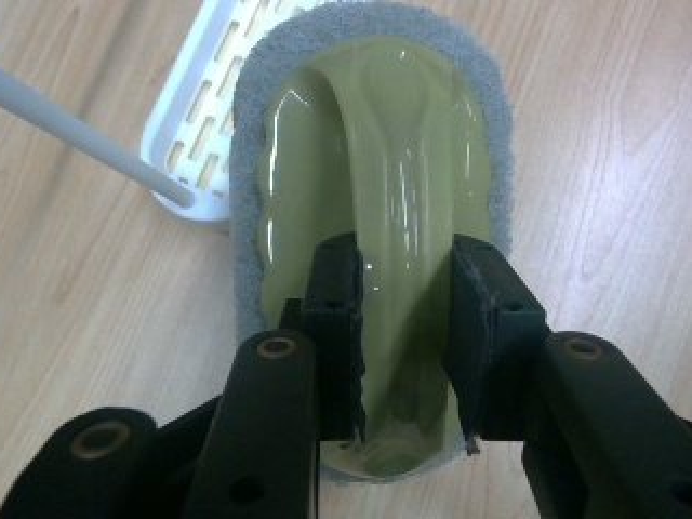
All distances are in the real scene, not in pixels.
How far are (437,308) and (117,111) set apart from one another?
211 millimetres

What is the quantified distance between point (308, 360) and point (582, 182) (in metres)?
0.182

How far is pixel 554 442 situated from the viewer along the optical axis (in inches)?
2.70

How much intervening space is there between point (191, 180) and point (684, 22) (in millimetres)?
237

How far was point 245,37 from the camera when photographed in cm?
22.4

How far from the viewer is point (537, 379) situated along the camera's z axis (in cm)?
7.4

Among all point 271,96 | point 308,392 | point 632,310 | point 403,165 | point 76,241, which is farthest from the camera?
point 76,241

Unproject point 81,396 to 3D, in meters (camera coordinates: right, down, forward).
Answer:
(-0.126, 0.065, 0.225)

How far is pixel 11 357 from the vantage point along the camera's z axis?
23.2 centimetres

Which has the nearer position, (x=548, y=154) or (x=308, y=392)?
(x=308, y=392)

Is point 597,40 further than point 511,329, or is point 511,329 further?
point 597,40

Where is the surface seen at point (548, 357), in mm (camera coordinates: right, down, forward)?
(31, 15, 71)

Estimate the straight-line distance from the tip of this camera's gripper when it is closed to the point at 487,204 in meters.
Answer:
0.034

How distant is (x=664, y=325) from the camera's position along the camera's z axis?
0.640 feet

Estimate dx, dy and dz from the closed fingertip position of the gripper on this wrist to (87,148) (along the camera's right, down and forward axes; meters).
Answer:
(-0.085, -0.039, 0.019)

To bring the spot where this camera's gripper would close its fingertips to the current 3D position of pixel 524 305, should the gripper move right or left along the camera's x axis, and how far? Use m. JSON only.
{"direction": "right", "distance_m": 0.017}

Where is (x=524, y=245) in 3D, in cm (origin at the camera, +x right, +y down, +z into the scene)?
(7.9, -0.6, 20.6)

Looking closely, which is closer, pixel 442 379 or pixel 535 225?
pixel 442 379

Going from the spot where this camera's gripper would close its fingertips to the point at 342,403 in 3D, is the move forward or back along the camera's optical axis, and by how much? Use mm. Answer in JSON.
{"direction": "back", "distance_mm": 33}

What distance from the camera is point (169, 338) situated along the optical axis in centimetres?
22.3

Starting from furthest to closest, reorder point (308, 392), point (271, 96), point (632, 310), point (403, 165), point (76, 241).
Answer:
point (76, 241) > point (632, 310) > point (271, 96) > point (403, 165) > point (308, 392)

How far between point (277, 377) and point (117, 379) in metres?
0.189

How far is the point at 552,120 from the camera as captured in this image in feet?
0.692

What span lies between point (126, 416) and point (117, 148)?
10.5 centimetres

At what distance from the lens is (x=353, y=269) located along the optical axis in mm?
90

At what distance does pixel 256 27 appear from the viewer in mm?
223

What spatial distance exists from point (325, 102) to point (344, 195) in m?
0.022
